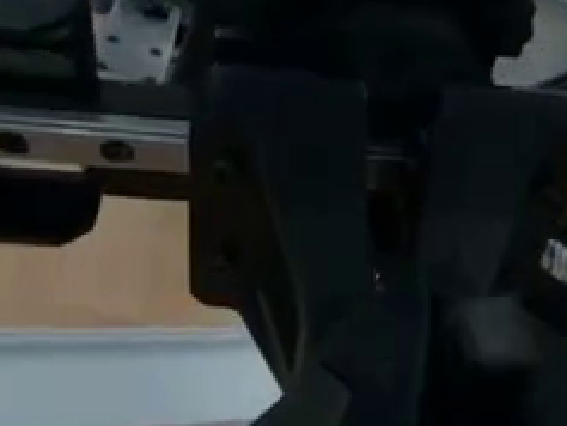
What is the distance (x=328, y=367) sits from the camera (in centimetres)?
7.4

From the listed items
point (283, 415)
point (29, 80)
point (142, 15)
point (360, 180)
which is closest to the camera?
point (283, 415)

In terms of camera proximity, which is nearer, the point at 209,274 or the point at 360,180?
the point at 360,180

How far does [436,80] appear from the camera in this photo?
15.8 cm

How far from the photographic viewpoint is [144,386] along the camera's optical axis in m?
0.303

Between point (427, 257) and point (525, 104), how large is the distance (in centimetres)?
3.7

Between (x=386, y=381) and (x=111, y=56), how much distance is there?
485 mm

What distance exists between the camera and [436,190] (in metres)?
0.135

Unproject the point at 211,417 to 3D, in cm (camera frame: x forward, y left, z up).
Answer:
(30.1, 2.6, -7.6)

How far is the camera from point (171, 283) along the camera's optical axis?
37.1 cm

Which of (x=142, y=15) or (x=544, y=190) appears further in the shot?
(x=142, y=15)

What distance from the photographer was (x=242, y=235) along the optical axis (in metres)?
0.149

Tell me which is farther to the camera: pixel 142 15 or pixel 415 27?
pixel 142 15

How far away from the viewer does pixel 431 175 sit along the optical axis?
137mm

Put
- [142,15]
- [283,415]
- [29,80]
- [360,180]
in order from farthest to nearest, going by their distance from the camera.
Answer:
1. [142,15]
2. [29,80]
3. [360,180]
4. [283,415]

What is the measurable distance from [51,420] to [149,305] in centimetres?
8.4

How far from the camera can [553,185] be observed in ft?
0.462

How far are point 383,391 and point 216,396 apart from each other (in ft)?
0.824

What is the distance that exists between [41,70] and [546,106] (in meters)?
0.099

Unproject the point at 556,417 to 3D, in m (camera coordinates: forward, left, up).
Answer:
(0.063, -0.023, -0.017)

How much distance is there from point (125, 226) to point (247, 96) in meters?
0.269

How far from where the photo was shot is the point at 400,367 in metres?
0.074

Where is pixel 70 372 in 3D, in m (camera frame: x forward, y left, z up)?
(0.297, 0.077, -0.058)
